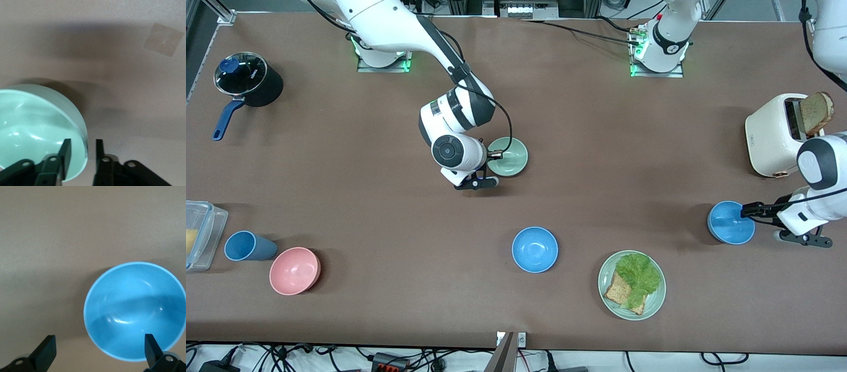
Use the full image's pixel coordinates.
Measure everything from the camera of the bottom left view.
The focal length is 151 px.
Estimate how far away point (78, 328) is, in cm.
25.0
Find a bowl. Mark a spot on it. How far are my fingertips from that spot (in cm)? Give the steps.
Where the fingertips would meet: pixel (100, 337), depth ~ 16.4 cm
Bowl: pixel (136, 310), depth ~ 23.3 cm
Ahead = object depth - fingertip depth = 23.3 - 16.4 = 6.9 cm
Right of the fingertips ~ 5.0 cm
Down from the fingertips ~ -1.6 cm
Total distance = sqrt(ahead**2 + right**2 + down**2) = sqrt(6.9**2 + 5.0**2 + (-1.6)**2) = 8.7 cm
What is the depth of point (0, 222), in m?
0.221
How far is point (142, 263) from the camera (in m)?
0.181
